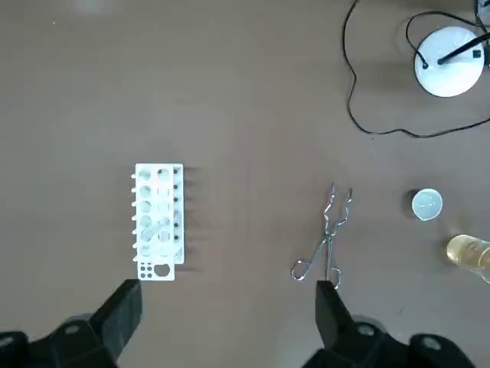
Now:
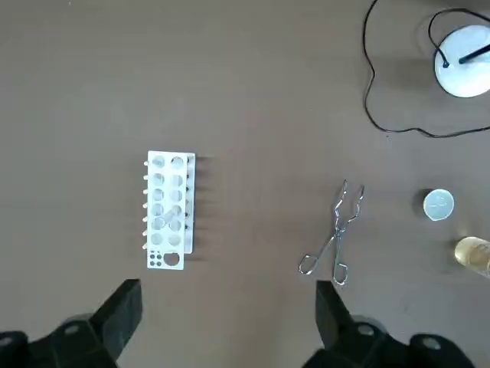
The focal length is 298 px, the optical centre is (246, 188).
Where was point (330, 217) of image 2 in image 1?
[320, 221]
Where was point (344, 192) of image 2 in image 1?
[333, 195]
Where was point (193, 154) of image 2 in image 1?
[181, 165]
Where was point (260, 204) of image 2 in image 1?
[250, 211]
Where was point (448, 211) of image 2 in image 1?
[437, 211]
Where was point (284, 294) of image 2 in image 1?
[278, 301]
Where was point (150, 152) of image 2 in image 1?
[137, 165]
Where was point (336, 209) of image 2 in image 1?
[325, 213]
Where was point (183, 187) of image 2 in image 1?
[170, 198]
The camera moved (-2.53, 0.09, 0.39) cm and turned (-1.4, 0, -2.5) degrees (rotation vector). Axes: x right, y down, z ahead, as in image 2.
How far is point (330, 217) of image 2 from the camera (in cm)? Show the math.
In image 1: (320, 221)
Lens distortion: small
Without the rotation = (320, 221) rotated by (1.4, 0, 2.5) degrees = (318, 217)
Disparity in x = 318 - 330 = -12 px
Pixels from centre = 318 - 246 = 72 px
Depth = (focal length · move right - pixels from centre · move ahead) / disparity = (298 · (-2.53) - 72 · 0.39) / (-12) = (-753.94 - 28.08) / (-12) = -782.02 / (-12) = 65.2 cm
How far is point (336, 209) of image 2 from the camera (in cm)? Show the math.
In image 1: (325, 213)
Lens distortion: small
Without the rotation = (325, 213) rotated by (1.4, 0, 2.5) degrees = (324, 209)
Disparity in x = 324 - 336 = -12 px
Pixels from centre = 324 - 246 = 78 px
Depth = (focal length · move right - pixels from centre · move ahead) / disparity = (298 · (-2.53) - 78 · 0.39) / (-12) = (-753.94 - 30.42) / (-12) = -784.36 / (-12) = 65.4 cm
